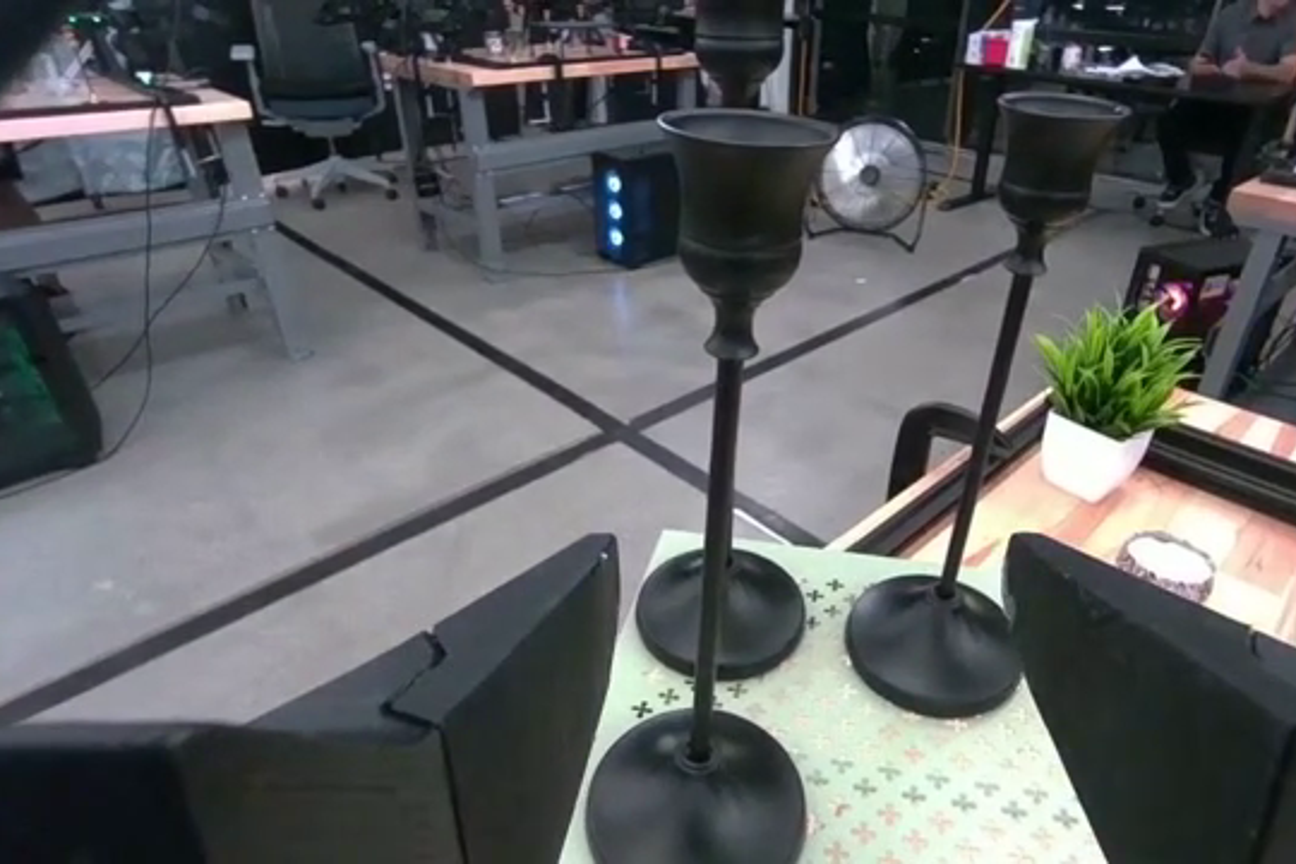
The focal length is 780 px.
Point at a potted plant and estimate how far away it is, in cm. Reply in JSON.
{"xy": [1117, 363], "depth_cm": 61.0}
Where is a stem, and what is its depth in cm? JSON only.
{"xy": [1021, 284], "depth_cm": 23.2}
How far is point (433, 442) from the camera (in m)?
2.212
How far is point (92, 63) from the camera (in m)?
2.261
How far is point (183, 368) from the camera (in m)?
2.492
